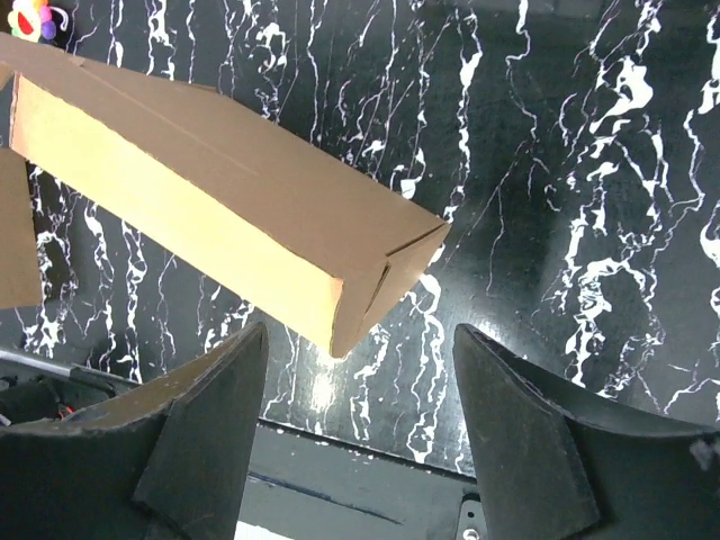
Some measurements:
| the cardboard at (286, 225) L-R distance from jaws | left 4 centimetres |
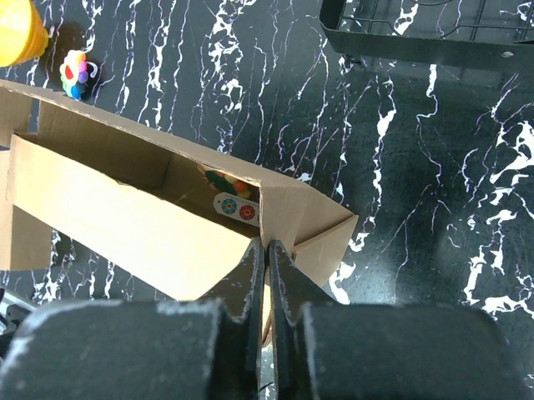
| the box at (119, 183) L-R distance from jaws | left 10 centimetres |
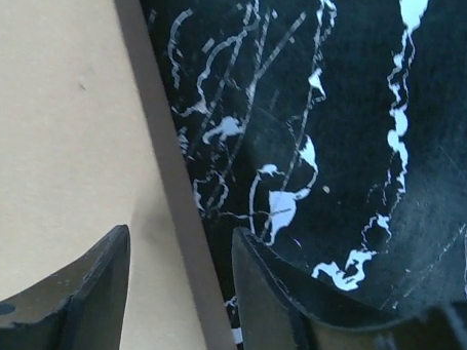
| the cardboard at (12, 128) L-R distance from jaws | left 7 centimetres |
